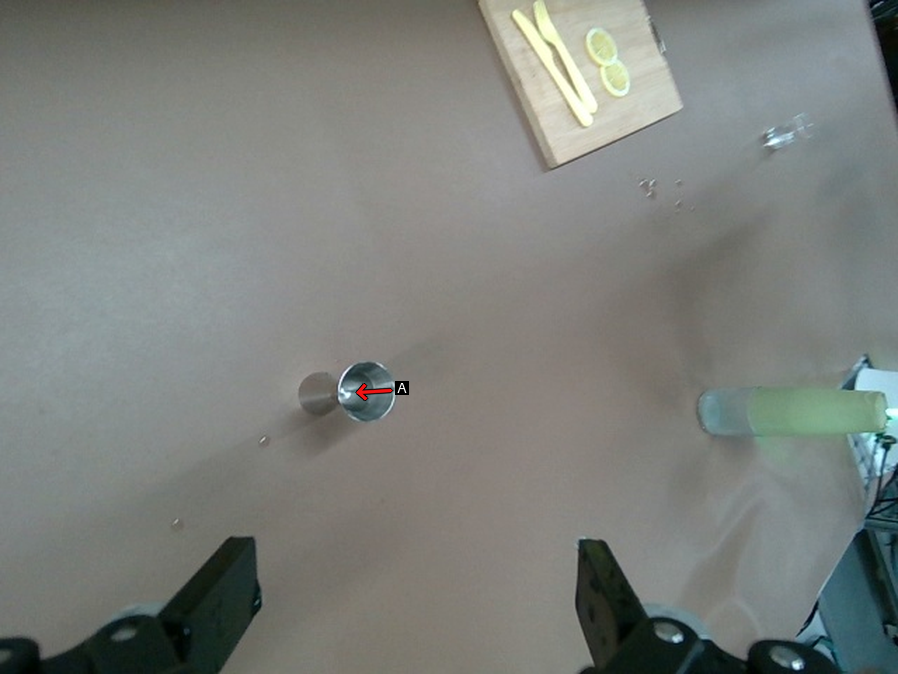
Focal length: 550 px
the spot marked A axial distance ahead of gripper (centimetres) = 26.7
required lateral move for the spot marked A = left
